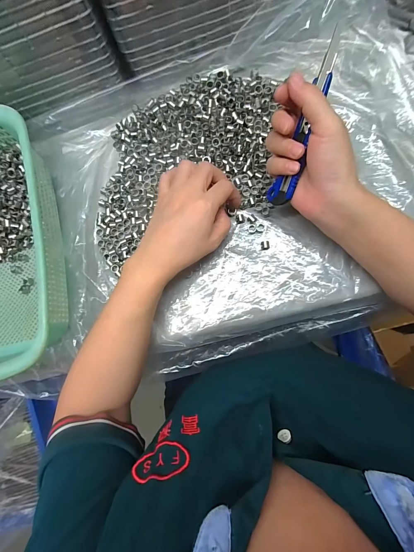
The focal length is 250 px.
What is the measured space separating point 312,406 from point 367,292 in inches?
6.03

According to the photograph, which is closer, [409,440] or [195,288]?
[409,440]

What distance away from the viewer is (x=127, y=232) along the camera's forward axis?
12.78 inches

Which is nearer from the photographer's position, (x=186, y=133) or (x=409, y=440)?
(x=409, y=440)

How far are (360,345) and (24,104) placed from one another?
87.4 centimetres

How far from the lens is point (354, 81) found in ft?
0.987

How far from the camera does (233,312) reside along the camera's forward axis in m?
0.303

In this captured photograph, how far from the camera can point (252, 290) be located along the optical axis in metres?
0.306

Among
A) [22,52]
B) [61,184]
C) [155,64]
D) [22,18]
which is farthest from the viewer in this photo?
[61,184]

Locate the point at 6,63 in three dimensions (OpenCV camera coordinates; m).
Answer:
(-0.207, -0.219, 0.261)

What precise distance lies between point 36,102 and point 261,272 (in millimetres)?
342

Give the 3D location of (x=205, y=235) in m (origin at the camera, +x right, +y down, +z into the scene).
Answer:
(-0.002, -0.041, 0.257)

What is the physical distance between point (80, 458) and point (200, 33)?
46.2 centimetres

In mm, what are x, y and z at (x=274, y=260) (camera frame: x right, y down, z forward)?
(82, -19, 307)

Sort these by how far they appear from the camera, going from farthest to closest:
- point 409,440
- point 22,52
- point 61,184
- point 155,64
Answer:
point 61,184, point 155,64, point 22,52, point 409,440

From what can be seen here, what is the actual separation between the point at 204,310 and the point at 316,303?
0.435ft

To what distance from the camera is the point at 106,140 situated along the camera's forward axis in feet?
1.115

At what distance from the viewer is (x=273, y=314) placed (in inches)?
11.81

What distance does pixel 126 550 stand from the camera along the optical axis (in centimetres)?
15.8

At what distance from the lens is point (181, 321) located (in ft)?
1.019

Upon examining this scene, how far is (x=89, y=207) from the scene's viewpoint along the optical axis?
0.335m

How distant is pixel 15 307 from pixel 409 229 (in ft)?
1.495
